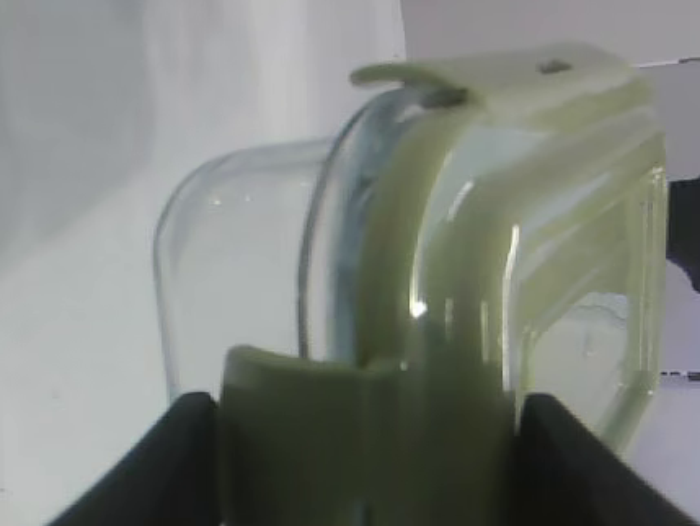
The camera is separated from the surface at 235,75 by 30.4 cm.
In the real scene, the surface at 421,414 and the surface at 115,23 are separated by 16.9 cm, point to point.
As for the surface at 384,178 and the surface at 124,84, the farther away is the surface at 124,84.
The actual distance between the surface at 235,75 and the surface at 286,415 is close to 22.7 cm.
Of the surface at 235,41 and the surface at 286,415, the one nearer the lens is the surface at 286,415.
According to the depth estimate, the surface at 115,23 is 22.3 cm from the camera.
